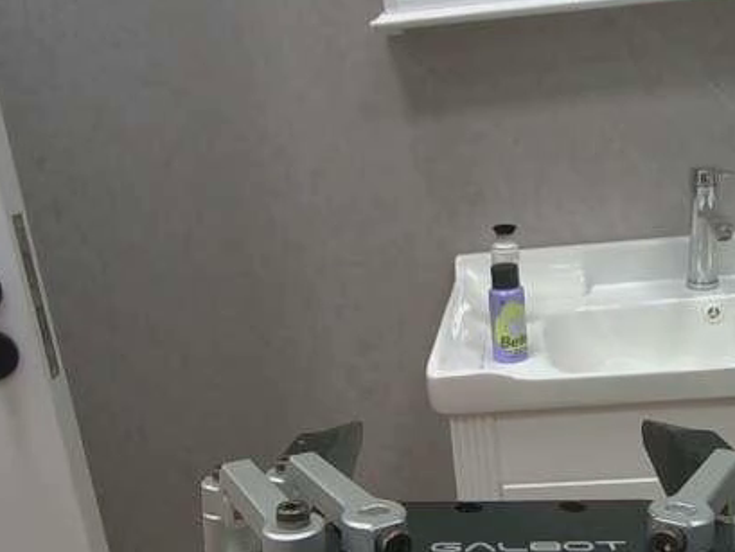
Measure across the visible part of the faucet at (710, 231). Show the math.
Actual size ≈ 18.8 cm
Endpoints: (708, 288), (713, 168)
Apparent size = sqrt((713 - 708)^2 + (288 - 168)^2) = 120 px
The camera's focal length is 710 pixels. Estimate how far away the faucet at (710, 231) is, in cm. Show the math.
Distance from the camera = focal length * actual size / apparent size = 710 * 18.8 / 120 = 111.2 cm
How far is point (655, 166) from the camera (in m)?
1.133
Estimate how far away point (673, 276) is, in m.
1.144
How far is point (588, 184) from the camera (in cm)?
114.7
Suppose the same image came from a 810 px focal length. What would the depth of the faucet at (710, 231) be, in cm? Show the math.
Distance from the camera = focal length * actual size / apparent size = 810 * 18.8 / 120 = 126.9 cm
